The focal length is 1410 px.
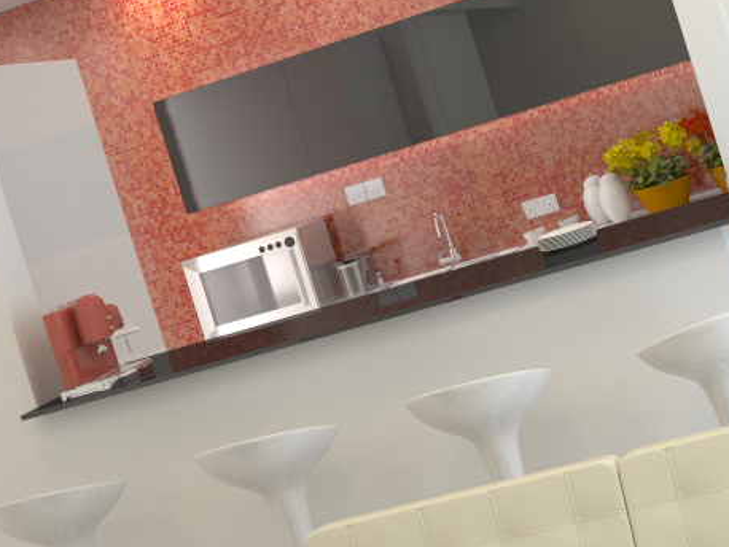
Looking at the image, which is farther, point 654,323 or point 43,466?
point 43,466

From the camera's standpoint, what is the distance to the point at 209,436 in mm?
5130

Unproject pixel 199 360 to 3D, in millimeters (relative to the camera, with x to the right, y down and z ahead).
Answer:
(-570, 296, 5144)

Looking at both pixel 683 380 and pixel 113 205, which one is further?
pixel 113 205

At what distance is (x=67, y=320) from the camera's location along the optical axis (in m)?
5.22

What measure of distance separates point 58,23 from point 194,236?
1517mm

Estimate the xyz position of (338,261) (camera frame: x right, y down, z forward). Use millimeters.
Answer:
(-140, -70, 7916)

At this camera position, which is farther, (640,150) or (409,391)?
(640,150)

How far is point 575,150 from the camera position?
25.1ft

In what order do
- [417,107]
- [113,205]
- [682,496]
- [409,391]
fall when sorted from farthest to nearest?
[417,107] → [113,205] → [409,391] → [682,496]

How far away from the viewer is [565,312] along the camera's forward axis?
15.1ft

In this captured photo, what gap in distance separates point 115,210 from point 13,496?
1483 mm

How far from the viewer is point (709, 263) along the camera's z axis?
14.5 ft

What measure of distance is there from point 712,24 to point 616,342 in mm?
1220

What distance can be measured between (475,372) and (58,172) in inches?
89.5

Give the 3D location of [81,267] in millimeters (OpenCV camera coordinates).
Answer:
(-1167, -35, 6112)

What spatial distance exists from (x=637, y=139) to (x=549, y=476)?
456 centimetres

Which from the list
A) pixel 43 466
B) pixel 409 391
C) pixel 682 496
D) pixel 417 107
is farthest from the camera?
pixel 417 107

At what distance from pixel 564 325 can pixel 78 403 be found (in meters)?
1.74

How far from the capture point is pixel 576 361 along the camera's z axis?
15.2 feet

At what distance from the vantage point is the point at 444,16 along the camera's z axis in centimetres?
738

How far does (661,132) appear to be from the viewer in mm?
6908

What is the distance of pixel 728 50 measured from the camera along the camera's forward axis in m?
4.86
